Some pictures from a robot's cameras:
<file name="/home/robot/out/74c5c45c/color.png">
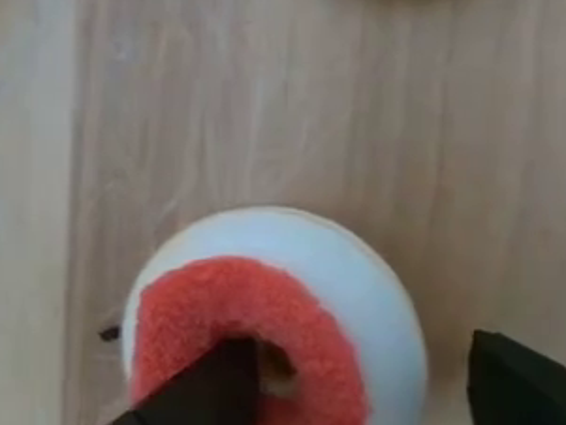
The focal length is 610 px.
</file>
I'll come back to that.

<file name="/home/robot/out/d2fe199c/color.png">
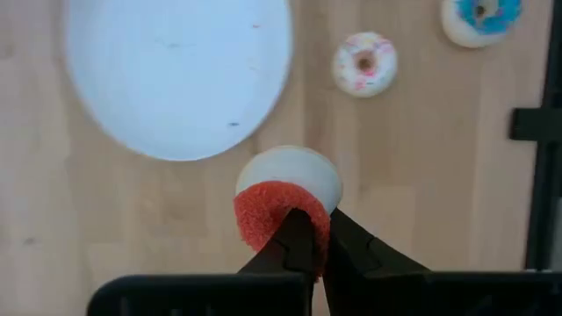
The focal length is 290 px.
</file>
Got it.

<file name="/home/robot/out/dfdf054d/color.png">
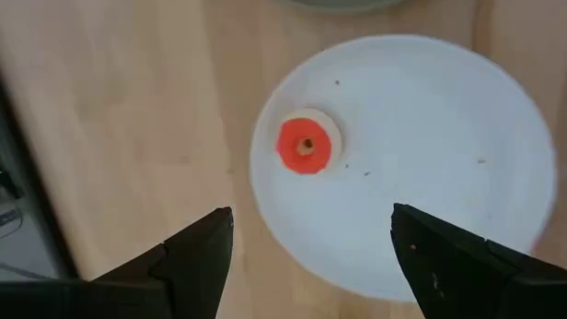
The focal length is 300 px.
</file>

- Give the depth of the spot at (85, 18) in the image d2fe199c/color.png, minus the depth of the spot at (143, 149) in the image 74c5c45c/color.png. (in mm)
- 142 mm
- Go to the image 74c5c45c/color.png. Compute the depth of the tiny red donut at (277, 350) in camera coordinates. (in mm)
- about 92 mm
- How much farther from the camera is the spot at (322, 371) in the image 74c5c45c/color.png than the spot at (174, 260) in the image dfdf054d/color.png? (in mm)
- 22 mm
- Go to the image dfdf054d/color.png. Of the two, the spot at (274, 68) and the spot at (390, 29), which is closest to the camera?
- the spot at (390, 29)
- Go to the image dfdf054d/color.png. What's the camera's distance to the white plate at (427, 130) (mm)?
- about 204 mm
